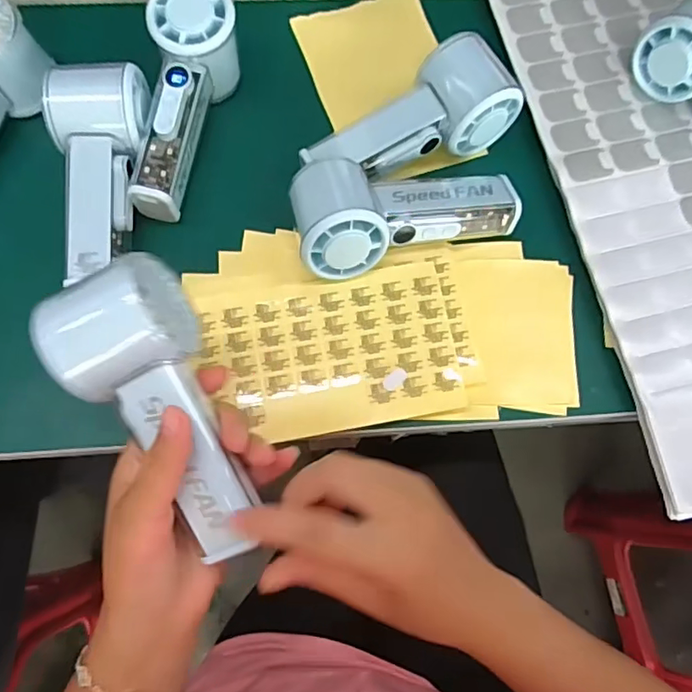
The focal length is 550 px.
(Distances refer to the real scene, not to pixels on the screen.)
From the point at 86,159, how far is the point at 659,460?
42.9 centimetres

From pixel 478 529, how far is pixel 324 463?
1.064 ft

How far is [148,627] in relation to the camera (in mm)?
249

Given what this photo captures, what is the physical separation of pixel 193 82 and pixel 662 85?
0.340 meters

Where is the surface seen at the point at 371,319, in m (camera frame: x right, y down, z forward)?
(0.016, -0.016, 0.375)

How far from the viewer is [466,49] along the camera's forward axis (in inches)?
15.92

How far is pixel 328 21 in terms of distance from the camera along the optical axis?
462 mm

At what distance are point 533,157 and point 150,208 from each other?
11.20 inches

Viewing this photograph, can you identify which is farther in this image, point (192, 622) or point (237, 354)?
point (237, 354)

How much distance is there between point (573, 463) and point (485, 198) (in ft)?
2.571

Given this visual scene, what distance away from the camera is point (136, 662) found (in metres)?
0.253

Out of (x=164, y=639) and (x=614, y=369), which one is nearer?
(x=164, y=639)

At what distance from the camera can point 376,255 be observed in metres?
0.371

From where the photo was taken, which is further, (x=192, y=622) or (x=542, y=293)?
(x=542, y=293)

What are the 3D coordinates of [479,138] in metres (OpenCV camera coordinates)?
(0.094, -0.146, 0.415)

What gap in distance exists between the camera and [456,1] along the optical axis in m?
0.479

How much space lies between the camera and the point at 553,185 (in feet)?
1.405

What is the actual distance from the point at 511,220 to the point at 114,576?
0.334 meters

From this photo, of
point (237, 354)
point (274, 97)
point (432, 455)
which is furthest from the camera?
point (432, 455)

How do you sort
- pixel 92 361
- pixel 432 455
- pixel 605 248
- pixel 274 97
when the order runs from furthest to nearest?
pixel 432 455 → pixel 274 97 → pixel 605 248 → pixel 92 361

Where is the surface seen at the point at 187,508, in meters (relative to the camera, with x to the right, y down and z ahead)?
(-0.079, 0.081, 0.260)

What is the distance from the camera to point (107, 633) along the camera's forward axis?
251 millimetres

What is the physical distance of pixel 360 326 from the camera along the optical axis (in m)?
0.373
